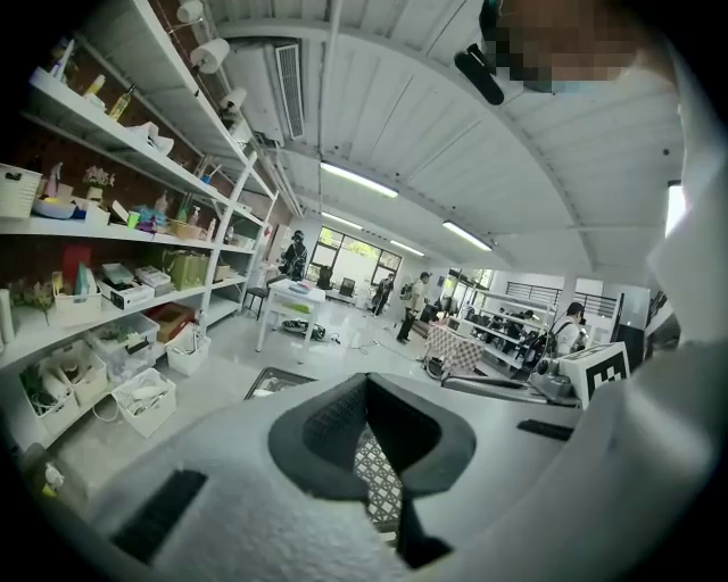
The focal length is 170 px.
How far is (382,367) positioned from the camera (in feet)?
8.01

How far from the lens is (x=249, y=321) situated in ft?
7.54

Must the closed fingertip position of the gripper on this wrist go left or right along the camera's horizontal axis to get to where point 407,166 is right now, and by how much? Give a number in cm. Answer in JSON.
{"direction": "right", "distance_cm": 62.9}

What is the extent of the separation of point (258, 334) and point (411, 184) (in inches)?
129.40

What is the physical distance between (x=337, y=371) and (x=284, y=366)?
63.1cm

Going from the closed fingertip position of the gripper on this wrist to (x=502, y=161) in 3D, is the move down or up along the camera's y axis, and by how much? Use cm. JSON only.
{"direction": "up", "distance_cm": 149.8}

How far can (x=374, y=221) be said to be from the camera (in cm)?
447.8

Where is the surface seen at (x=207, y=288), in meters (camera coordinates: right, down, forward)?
(-1.522, -0.018, 1.332)

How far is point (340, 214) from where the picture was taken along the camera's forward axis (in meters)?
4.60

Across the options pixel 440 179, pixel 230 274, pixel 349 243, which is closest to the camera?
pixel 230 274

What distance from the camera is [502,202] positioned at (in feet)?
6.57

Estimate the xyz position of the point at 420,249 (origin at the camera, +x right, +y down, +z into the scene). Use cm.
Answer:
(162.4, -117.7, 476.9)

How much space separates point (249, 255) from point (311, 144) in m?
2.02

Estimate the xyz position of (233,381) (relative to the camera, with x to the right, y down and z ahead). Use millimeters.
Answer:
(-1124, 790, 1169)

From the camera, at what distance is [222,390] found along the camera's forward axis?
1018mm

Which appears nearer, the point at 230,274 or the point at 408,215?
the point at 230,274

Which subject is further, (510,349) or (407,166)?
(510,349)

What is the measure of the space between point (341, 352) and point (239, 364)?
143.0 cm

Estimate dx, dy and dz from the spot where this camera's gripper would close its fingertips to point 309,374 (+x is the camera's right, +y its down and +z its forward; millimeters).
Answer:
(-602, 876, 1618)

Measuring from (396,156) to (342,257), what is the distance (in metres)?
3.11

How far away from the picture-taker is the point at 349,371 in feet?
6.83

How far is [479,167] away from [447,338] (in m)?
2.61

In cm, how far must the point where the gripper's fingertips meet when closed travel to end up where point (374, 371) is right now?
243.6

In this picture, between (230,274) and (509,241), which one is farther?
(509,241)

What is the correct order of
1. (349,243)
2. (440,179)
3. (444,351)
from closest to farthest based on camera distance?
(440,179)
(444,351)
(349,243)

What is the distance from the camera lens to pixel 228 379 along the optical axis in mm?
1156

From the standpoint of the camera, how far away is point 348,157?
233.9 centimetres
